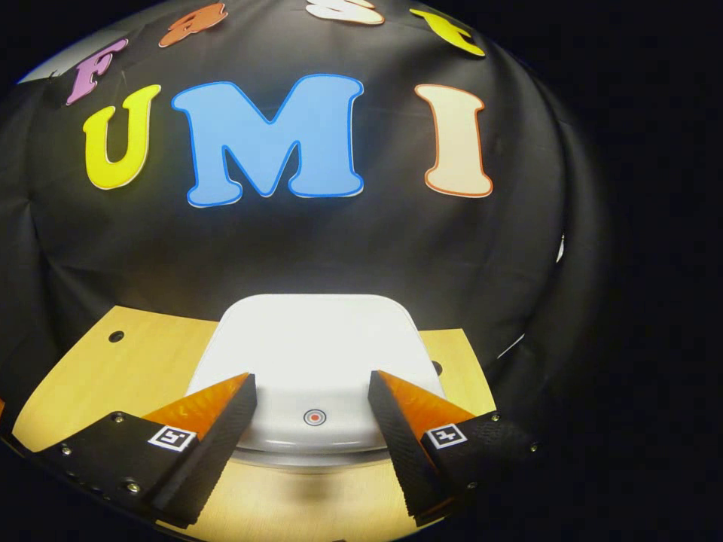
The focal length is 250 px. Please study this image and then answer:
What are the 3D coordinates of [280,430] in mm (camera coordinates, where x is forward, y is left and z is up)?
(122, 48, -123)

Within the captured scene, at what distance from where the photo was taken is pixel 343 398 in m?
0.153

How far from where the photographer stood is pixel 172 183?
1.111 feet

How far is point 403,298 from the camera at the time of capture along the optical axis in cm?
55.4

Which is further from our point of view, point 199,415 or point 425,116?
point 425,116

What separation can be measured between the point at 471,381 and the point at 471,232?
0.391m

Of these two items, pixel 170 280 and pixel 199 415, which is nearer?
pixel 199 415

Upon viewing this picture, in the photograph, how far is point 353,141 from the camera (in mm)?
366

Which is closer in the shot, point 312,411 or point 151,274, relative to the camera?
point 312,411

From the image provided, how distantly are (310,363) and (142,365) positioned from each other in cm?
50.3

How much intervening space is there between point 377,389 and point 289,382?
0.222ft

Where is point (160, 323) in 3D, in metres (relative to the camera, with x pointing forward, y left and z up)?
(0.474, 0.538, -0.164)

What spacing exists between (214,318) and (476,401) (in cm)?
69.2

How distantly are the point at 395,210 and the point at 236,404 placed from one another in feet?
1.395

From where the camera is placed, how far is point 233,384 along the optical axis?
11.6 centimetres

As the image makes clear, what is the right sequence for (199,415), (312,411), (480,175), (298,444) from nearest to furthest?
(199,415), (298,444), (312,411), (480,175)

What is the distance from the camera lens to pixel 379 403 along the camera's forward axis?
131mm

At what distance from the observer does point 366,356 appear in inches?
7.66

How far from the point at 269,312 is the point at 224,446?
0.571 feet

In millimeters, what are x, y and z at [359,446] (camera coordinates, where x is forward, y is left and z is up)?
(123, -7, -133)

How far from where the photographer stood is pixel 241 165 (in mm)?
351

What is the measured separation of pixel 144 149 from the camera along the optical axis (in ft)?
0.917

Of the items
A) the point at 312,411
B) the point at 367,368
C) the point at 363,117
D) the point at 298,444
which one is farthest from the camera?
the point at 363,117
